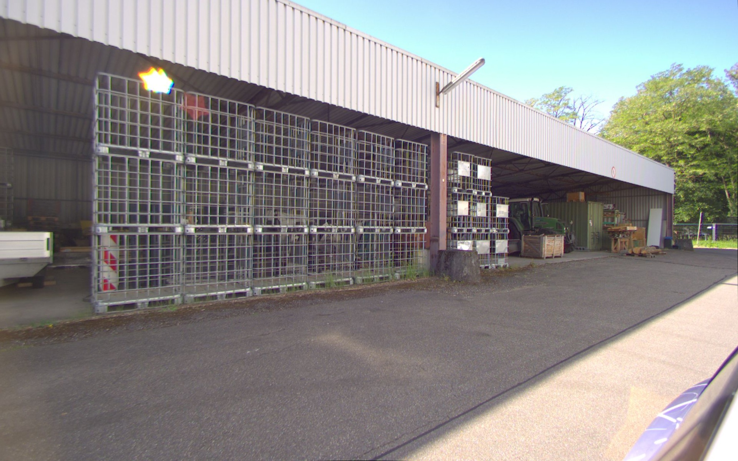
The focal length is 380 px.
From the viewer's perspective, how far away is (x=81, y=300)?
6.51 meters

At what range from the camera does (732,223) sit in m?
35.6

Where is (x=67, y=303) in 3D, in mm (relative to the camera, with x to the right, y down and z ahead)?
(-4898, 1226, 6300)

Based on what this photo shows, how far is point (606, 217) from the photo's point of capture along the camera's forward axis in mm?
28715

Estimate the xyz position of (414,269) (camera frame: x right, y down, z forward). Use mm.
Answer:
(1291, 1067, 9866)

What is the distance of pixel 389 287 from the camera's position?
27.7ft

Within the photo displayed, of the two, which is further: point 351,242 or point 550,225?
point 550,225

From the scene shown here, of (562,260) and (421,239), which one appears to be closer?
(421,239)

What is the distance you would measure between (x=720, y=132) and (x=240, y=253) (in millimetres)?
55493

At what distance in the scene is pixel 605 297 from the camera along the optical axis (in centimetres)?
787

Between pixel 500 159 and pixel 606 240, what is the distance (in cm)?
870

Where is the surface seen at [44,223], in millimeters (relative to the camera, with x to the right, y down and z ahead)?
(-11098, -103, 13228)

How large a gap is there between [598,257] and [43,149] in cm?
2457

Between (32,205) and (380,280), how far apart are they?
12434mm

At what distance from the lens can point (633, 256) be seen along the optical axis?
18208 millimetres

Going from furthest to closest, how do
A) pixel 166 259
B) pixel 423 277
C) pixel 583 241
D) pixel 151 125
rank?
pixel 583 241
pixel 423 277
pixel 166 259
pixel 151 125

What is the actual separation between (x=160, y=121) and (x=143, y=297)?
108 inches

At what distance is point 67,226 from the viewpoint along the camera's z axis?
1547cm

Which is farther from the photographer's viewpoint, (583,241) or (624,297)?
(583,241)

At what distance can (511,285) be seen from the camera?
363 inches

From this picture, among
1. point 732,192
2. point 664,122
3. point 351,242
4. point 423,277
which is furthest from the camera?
point 732,192

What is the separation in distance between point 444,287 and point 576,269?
642 centimetres

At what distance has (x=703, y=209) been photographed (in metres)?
34.9
